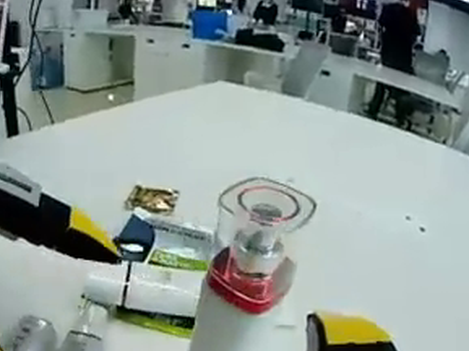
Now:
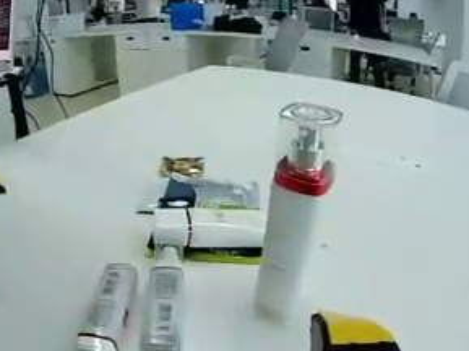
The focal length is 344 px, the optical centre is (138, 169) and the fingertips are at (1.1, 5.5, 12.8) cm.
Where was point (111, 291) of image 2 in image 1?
[18, 349]
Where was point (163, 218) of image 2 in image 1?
[98, 271]
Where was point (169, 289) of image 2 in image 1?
out of view
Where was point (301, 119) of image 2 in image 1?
[254, 214]
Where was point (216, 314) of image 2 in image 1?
out of view
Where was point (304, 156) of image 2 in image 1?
[249, 258]
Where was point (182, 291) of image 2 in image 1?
out of view
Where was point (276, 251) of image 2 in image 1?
out of view
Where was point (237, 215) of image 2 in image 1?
[187, 277]
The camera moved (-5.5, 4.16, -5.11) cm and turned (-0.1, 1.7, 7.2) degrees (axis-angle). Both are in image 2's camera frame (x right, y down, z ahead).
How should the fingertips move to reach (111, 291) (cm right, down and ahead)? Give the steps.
In image 1: (18, 349)
Lens distortion: too large to triangulate
Depth by eye ≈ 26.3 cm
Right of the camera ≈ -2.2 cm
Down from the camera ≈ 9.8 cm
From the fingertips = (right, down, depth) − fingertips = (-2.2, 9.8, 26.3) − (1.1, 5.5, 12.8) = (-3.3, 4.3, 13.5) cm
Between the fingers? no
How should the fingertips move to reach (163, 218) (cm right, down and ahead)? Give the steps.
In image 1: (98, 271)
Lens distortion: small
Corrected for the turn = (98, 271) rotated by (0.1, -1.7, -7.2) degrees = (101, 276)
Parallax in x = 101 − 163 = -62 px
Pixels from centre = 101 − 138 = -37 px
Depth = (focal length × move right − pixels from centre × move ahead) ÷ parallax = (344 × (-5.5) − (-37) × (-5.11)) ÷ (-62) = (-1892 − 189.07) ÷ (-62) = -2081.07 ÷ (-62) = 33.6 cm
Right of the camera = (x − centre x) × depth ÷ focal length = (163 − 138) × 33.6 ÷ 344 = 2.4 cm
Down from the camera = (y − centre y) × depth ÷ focal length = (218 − 169) × 33.6 ÷ 344 = 4.8 cm
From the fingertips = (right, down, depth) − fingertips = (2.4, 4.8, 33.6) − (1.1, 5.5, 12.8) = (1.3, -0.7, 20.8) cm
Between the fingers? no
